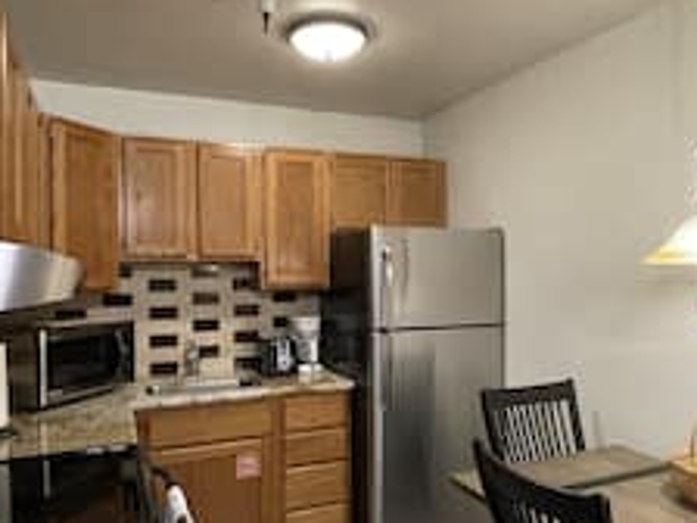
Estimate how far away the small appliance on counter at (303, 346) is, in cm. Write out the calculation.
Endpoints: (305, 315), (305, 371)
Actual size: about 30.9 cm
Size in the image = 371 - 315 = 56 px
Focal length: about 620 px
Depth = focal length * actual size / size in the image = 620 * 30.9 / 56 = 342.1 cm
